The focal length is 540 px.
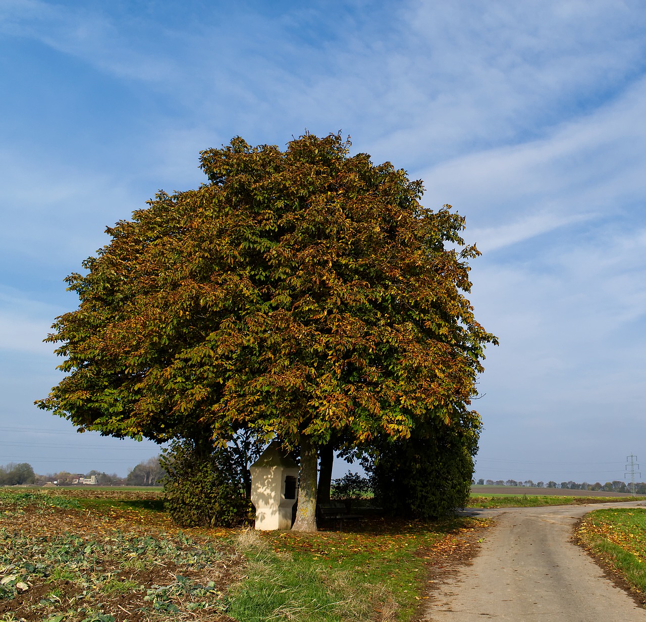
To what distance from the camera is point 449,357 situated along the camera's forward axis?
15.2m

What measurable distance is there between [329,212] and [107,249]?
9214 mm

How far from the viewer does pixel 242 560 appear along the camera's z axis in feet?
29.5

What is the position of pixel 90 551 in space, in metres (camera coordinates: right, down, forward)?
(-3.60, 3.71, 8.29)

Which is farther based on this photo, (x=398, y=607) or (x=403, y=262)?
(x=403, y=262)

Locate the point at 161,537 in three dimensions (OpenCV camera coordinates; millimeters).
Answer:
(-3230, 4545, 10750)

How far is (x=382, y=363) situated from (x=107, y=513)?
10.1 metres

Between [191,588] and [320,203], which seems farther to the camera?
[320,203]

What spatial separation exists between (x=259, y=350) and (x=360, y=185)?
19.8 ft

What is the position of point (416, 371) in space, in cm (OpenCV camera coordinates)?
(240, 156, 1373)

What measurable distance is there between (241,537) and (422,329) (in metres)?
7.57

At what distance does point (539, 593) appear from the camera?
9.41 metres

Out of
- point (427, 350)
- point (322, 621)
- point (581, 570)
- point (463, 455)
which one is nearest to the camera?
point (322, 621)

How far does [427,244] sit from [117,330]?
9.72 m

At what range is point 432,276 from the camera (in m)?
15.3

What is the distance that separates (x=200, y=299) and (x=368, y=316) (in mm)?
4368

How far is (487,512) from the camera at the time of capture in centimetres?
2556

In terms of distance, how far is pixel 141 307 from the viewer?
15.5 metres

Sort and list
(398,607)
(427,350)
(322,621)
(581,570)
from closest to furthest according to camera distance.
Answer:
(322,621), (398,607), (581,570), (427,350)

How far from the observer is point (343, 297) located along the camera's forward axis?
13.8 meters

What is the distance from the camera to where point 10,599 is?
6.03m

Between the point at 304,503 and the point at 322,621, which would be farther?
the point at 304,503

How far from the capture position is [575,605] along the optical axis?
28.2 ft
